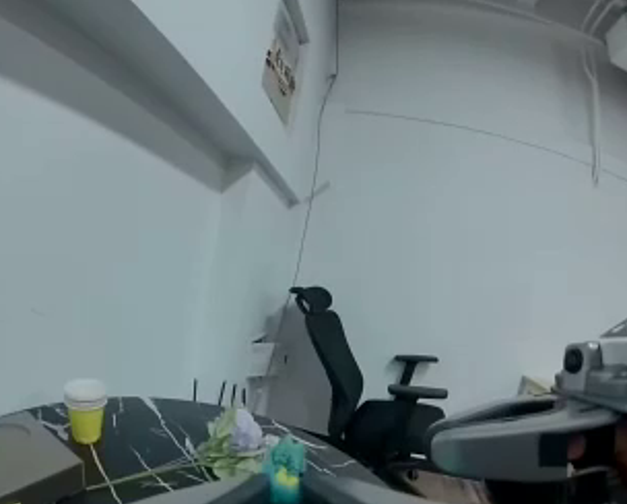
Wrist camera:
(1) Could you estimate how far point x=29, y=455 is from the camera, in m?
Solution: 0.255 m
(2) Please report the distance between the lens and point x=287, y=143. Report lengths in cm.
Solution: 144.3 cm
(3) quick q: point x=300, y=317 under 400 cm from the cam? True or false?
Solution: true
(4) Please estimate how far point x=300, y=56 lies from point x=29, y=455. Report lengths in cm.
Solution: 184.5 cm
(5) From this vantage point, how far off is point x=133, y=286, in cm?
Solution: 75.9 cm
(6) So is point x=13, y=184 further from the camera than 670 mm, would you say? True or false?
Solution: false
